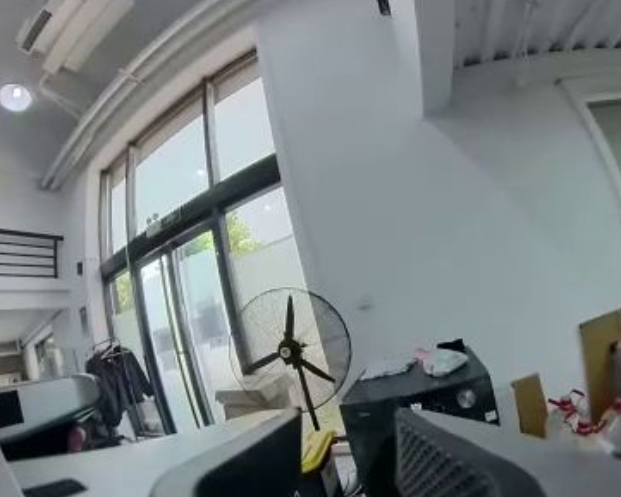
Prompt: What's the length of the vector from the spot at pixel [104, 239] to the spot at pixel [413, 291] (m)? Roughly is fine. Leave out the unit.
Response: 5.2

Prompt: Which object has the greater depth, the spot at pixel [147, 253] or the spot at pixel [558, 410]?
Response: spot at pixel [147, 253]

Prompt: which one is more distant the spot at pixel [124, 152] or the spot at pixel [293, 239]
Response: spot at pixel [124, 152]

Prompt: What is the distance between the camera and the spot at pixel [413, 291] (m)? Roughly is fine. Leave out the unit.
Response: 1.8

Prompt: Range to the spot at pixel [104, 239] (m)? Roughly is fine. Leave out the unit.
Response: 4.2

